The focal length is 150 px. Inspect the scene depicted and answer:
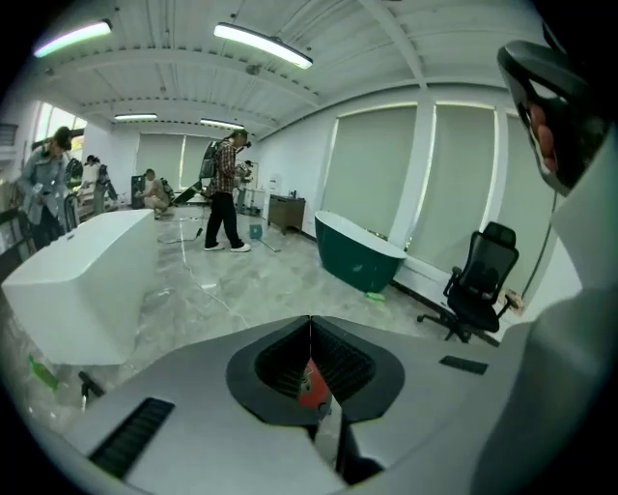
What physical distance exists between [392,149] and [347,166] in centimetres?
82.9

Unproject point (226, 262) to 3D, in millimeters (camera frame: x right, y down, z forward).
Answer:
(-992, 200, 1601)

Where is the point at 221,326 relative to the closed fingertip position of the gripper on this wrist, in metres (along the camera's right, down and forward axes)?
(-0.607, 0.497, 0.724)

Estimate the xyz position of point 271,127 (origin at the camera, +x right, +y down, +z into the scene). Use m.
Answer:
(-1.105, -3.487, 3.520)

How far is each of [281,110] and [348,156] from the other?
232.6cm

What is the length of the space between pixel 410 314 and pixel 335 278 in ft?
3.128

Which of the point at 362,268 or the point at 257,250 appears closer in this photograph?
the point at 362,268

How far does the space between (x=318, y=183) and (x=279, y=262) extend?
1807mm

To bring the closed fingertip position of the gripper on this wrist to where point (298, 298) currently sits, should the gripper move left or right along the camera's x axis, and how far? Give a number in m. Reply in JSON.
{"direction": "left", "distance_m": 0.107}

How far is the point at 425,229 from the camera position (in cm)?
160.8

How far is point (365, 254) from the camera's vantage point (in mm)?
1423

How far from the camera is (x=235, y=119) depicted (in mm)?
3058

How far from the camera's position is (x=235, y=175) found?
1.508 m

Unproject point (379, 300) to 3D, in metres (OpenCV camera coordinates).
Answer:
(0.763, 0.599, 1.461)

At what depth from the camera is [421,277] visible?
150.8 cm

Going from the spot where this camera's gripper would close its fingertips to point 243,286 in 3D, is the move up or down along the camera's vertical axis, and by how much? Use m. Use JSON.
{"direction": "down", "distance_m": 0.336}

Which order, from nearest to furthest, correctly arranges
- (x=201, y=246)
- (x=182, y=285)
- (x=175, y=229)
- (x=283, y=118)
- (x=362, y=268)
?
(x=182, y=285), (x=362, y=268), (x=201, y=246), (x=175, y=229), (x=283, y=118)

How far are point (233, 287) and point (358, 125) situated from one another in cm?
303.7

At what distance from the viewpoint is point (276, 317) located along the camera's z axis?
1.046m

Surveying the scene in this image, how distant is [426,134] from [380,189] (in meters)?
0.985

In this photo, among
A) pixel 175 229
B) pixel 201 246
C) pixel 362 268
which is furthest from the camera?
pixel 175 229

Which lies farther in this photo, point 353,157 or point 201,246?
point 353,157

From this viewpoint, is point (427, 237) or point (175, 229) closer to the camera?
point (427, 237)

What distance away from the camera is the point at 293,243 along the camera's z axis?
8.892 ft

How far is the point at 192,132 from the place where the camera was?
315.8 centimetres

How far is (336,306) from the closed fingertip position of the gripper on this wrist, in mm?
1307

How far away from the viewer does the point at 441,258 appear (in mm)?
1474
